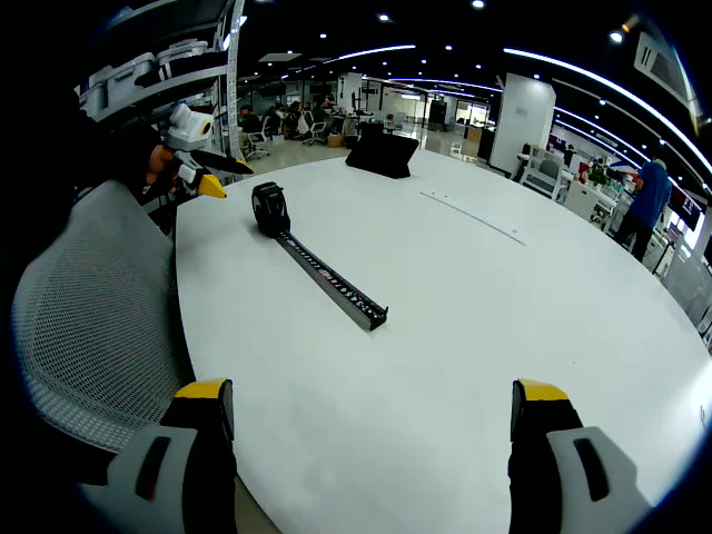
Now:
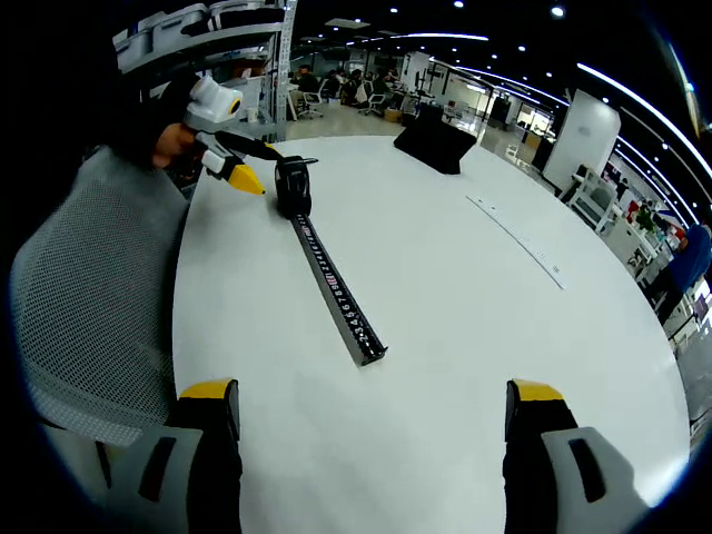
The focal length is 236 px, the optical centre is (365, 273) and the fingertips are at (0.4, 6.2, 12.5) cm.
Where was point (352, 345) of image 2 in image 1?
[356, 315]
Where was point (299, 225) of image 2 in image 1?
[284, 240]
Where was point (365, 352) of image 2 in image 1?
[369, 316]
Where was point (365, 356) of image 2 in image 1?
[370, 319]
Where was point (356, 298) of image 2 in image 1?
[349, 284]
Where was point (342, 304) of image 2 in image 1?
[339, 288]
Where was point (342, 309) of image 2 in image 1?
[341, 292]
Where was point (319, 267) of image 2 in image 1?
[312, 267]
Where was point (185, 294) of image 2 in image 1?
[191, 311]
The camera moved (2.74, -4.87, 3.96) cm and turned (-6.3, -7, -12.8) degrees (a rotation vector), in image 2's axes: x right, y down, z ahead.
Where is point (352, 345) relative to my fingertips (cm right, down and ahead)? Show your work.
Match in image 1: (356, 315)
Lens distortion: small
Corrected for the turn = (356, 315) rotated by (6.3, 7, 12.8) degrees = (378, 289)
Disparity in y = 289 - 345 = -56 px
Pixels from centre = 289 - 273 = 16 px
Depth = (focal length · move down - pixels from centre · move ahead) / disparity = (236 · (-4.87) - 16 · 3.96) / (-56) = (-1149.32 - 63.36) / (-56) = -1212.68 / (-56) = 21.7 cm
Right of the camera ≈ -1.2 cm
Down from the camera ≈ 6.8 cm
Offset = (right, down, depth) - fingertips = (-1.2, 6.8, 21.7) - (0.4, 6.2, 12.5) = (-1.6, 0.6, 9.2) cm
Between the fingers? no
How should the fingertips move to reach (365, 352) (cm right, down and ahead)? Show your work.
Match in image 1: (369, 316)
Lens distortion: small
Corrected for the turn = (369, 316) rotated by (6.3, 7, 12.8) degrees = (391, 293)
Disparity in y = 293 - 352 = -59 px
Pixels from centre = 293 - 273 = 20 px
Depth = (focal length · move down - pixels from centre · move ahead) / disparity = (236 · (-4.87) - 20 · 3.96) / (-59) = (-1149.32 - 79.2) / (-59) = -1228.52 / (-59) = 20.8 cm
Right of the camera ≈ 0.1 cm
Down from the camera ≈ 7.3 cm
Offset = (right, down, depth) - fingertips = (0.1, 7.3, 20.8) - (0.4, 6.2, 12.5) = (-0.3, 1.1, 8.3) cm
Between the fingers? no
